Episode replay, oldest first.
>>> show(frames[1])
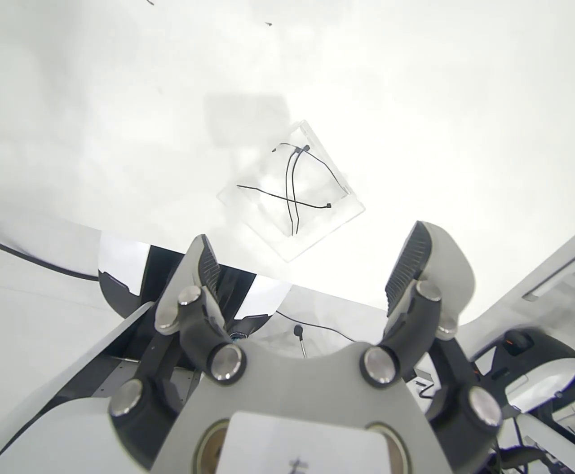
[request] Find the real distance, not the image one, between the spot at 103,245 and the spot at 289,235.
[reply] 65.4 cm.
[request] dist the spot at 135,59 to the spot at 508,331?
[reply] 240.0 cm.
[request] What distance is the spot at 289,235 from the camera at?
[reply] 23.7 cm.
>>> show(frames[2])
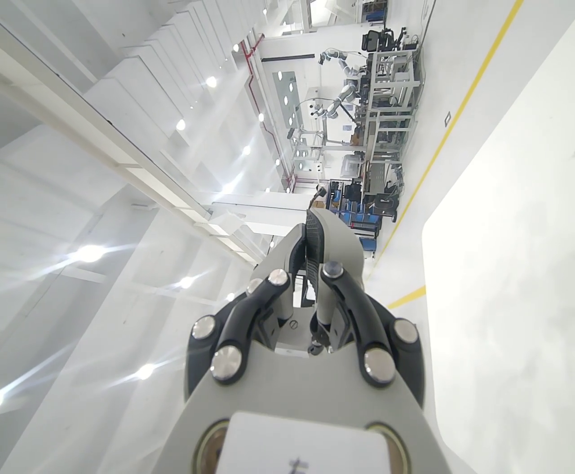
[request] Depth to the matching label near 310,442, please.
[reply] 4.5 cm.
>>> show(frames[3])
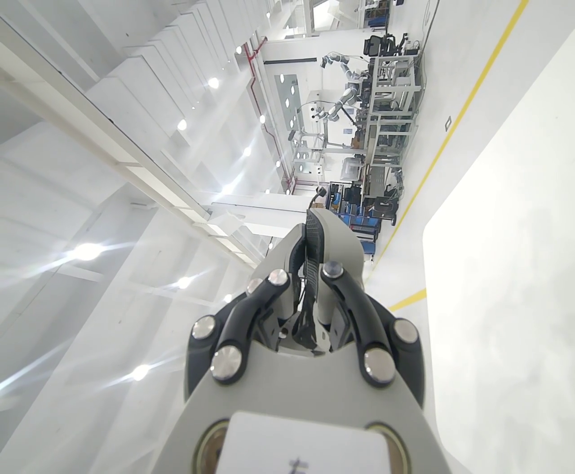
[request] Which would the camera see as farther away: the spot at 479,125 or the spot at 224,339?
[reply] The spot at 479,125.
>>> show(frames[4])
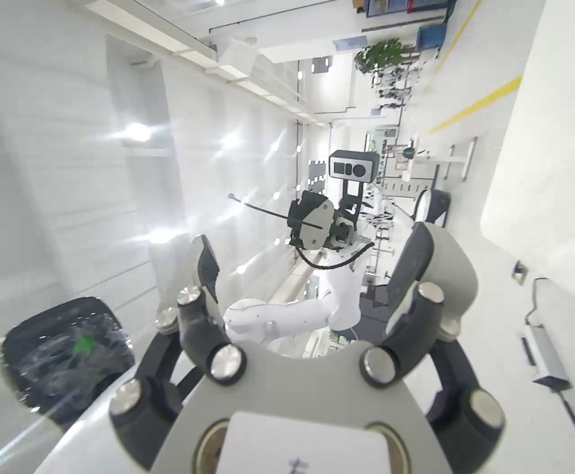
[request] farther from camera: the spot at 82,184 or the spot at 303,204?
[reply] The spot at 82,184.
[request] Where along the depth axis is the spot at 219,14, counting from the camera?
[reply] 449.2 cm.
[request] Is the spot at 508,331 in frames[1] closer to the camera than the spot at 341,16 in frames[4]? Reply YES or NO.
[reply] YES.
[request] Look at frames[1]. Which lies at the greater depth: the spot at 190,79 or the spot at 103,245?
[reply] The spot at 103,245.
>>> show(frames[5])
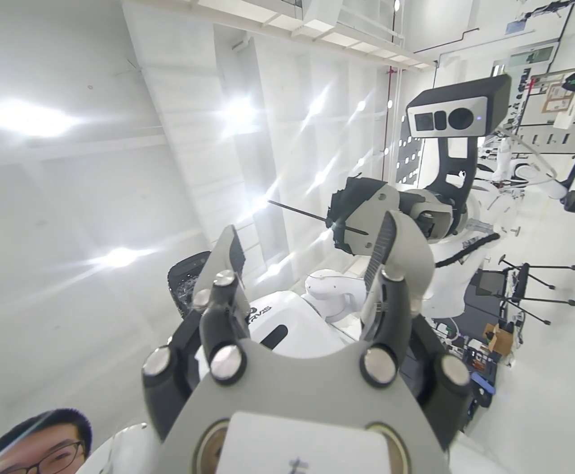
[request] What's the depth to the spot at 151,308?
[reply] 269.6 cm.
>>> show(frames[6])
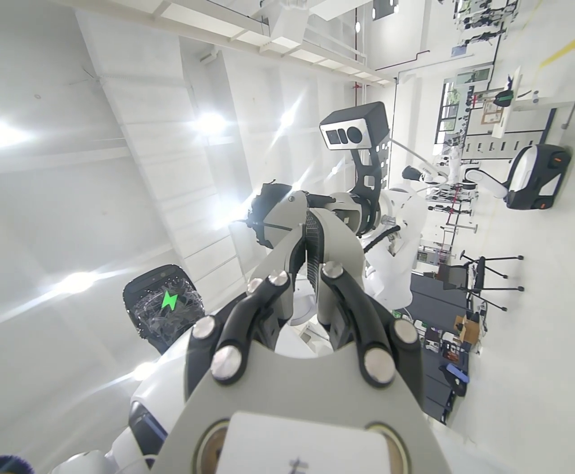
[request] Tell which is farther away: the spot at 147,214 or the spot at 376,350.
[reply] The spot at 147,214.
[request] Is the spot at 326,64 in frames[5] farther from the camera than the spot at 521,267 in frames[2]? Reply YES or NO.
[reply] YES.
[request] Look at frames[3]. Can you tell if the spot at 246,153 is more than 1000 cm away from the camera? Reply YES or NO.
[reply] NO.
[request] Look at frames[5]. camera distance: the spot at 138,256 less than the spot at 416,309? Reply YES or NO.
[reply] NO.
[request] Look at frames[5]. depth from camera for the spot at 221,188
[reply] 274.4 cm.
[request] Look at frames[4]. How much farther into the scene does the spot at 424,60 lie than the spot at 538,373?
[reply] 348.6 cm.
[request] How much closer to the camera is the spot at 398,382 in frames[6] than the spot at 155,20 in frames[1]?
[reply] 8.3 cm.
